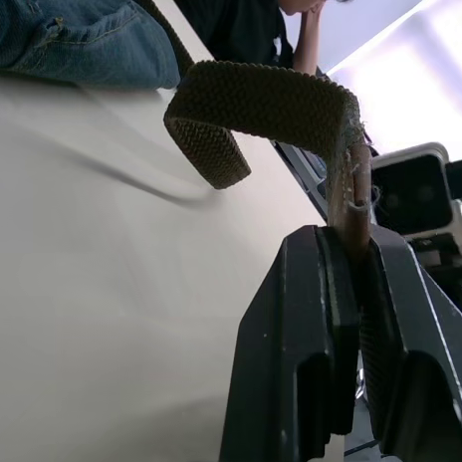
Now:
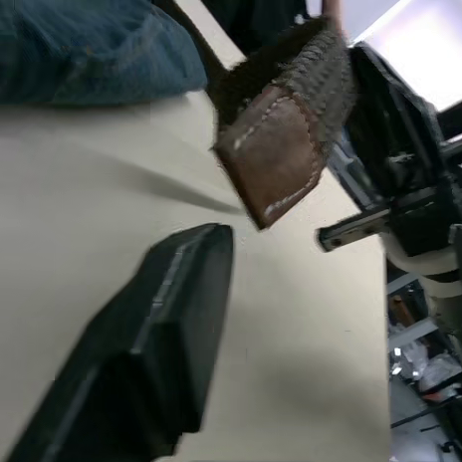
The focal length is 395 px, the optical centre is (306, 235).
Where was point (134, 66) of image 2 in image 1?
[107, 48]
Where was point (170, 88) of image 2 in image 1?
[142, 77]
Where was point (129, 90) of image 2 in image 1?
[100, 70]
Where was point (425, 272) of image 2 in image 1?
hidden
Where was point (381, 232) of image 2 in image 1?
hidden
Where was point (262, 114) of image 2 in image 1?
moved
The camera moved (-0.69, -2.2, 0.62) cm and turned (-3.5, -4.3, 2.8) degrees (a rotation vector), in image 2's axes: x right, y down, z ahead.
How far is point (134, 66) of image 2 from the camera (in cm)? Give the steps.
Match in image 1: (107, 48)
Lens distortion: small
With the camera's turn undone = (107, 48) rotated by (3.5, 4.3, -2.8) degrees = (128, 34)
Parallax in y = 34 − 66 = -32 px
Pixels from centre = 34 − 235 = -201 px
Depth = (focal length × move down − pixels from centre × move ahead) ÷ parallax = (395 × (-2.2) − (-201) × 0.62) ÷ (-32) = (-869 − (-124.62)) ÷ (-32) = -744.38 ÷ (-32) = 23.3 cm
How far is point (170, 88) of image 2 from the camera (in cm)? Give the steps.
Match in image 1: (142, 77)
Lens distortion: small
With the camera's turn undone = (142, 77) rotated by (3.5, 4.3, -2.8) degrees = (164, 61)
Parallax in y = 61 − 88 = -27 px
Pixels from centre = 61 − 235 = -174 px
Depth = (focal length × move down − pixels from centre × move ahead) ÷ parallax = (395 × (-2.2) − (-174) × 0.62) ÷ (-27) = (-869 − (-107.88)) ÷ (-27) = -761.12 ÷ (-27) = 28.2 cm
